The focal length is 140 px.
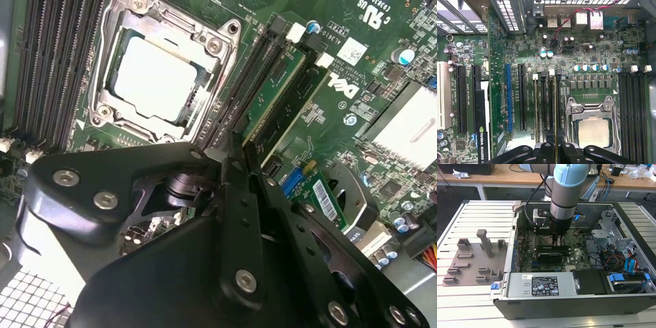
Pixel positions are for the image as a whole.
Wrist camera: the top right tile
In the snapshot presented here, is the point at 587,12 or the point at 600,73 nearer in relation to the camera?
the point at 587,12

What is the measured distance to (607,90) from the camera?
0.196 meters

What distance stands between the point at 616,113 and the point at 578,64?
0.092 metres

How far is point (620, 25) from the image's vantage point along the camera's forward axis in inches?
7.62

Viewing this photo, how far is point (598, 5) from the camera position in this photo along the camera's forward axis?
16.1 cm

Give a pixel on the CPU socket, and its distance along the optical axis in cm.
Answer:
[590,126], 18.7 cm

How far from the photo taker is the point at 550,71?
174 mm

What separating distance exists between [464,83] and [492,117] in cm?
9.6

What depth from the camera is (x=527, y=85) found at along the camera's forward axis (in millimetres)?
189

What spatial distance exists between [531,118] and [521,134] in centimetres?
2.6

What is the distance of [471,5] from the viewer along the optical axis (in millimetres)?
117

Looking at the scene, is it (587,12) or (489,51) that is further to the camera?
(587,12)

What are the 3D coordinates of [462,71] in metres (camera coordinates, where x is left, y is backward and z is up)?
(0.111, -0.179, 0.016)

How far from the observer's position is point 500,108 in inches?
5.62

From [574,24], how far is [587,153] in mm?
149

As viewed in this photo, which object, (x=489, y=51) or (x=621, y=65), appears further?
(x=621, y=65)

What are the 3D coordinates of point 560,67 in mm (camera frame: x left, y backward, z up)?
(-20, -193, 23)

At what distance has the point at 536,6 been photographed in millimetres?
157
